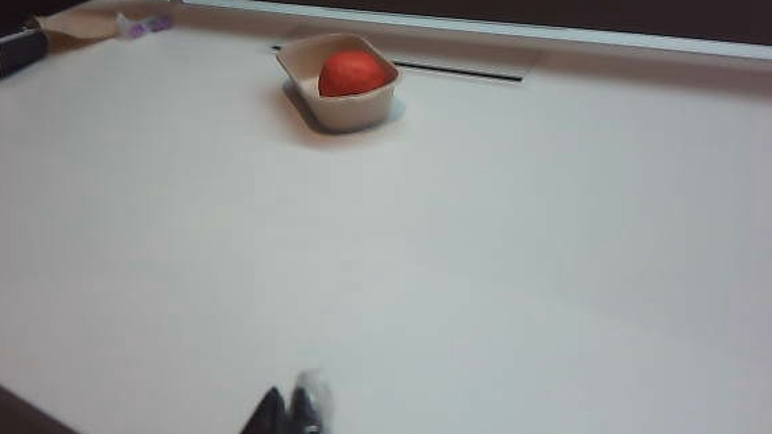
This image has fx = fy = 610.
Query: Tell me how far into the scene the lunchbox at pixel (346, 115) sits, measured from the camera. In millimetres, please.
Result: 636 millimetres
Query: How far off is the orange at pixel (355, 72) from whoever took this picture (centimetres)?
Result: 63.9 centimetres
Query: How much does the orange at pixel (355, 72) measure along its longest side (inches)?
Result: 3.3 inches
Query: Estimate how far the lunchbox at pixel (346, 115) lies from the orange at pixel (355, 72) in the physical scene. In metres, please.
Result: 0.046 metres
